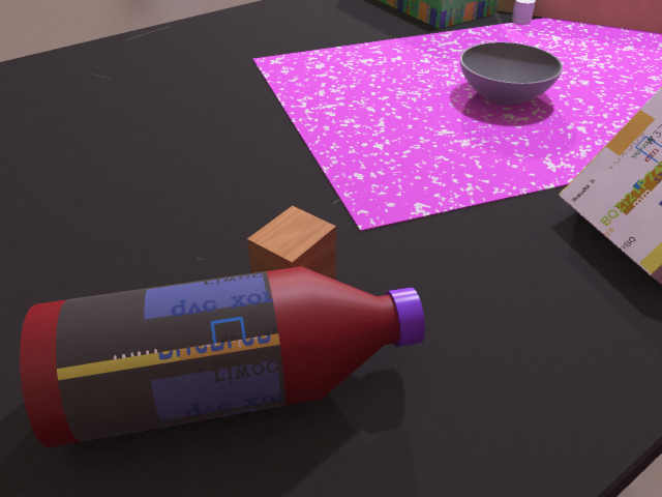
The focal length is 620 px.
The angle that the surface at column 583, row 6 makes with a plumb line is 0°.
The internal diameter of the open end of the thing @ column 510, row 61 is 3.6 in.
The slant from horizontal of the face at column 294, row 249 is 0°.
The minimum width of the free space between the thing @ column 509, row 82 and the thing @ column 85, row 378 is 11.4 in.
